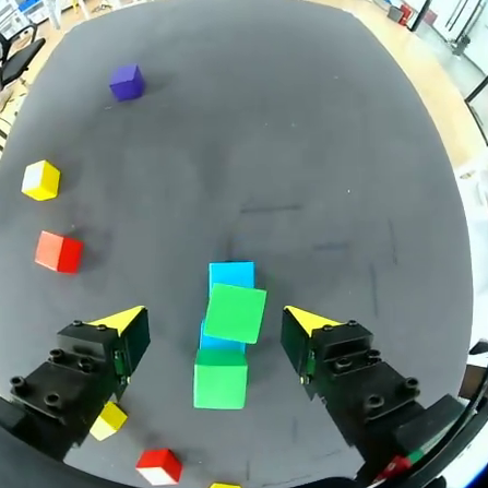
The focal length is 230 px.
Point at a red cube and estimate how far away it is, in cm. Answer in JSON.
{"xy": [59, 252], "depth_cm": 15.2}
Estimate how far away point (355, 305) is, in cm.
16.9
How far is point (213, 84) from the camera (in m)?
0.22
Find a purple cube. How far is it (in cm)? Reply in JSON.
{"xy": [127, 83], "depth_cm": 19.6}
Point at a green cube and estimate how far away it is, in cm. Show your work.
Position in the image: (236, 307)
Edge pixels: (207, 308), (261, 317)
Apparent size = sqrt((261 - 207)**2 + (317 - 308)**2) = 55 px
Real size ~ 2.9 cm
Depth = focal length * real size / apparent size = 230 * 2.9 / 55 = 12.1 cm
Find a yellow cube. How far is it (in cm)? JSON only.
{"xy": [39, 183], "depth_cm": 16.6}
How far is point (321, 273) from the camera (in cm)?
17.6
